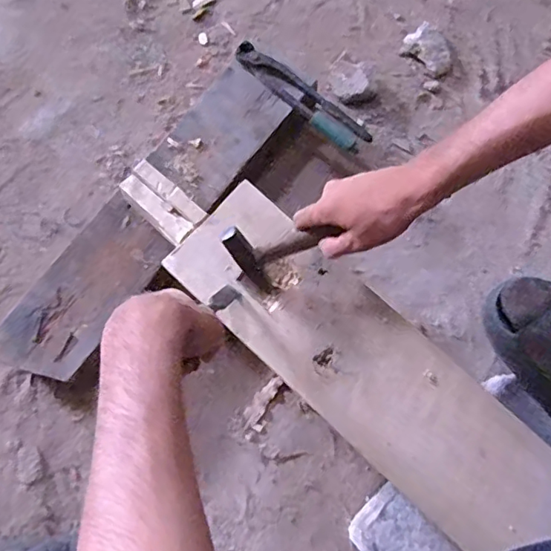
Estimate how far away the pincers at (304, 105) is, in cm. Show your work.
Edges: (241, 42), (366, 141)
Real size ≈ 21.7 cm
Apparent size = √((366 - 241)² + (141 - 42)²) = 159 px
Focal length ≈ 530 px
Depth = focal length · real size / apparent size = 530 · 21.7 / 159 = 72.3 cm
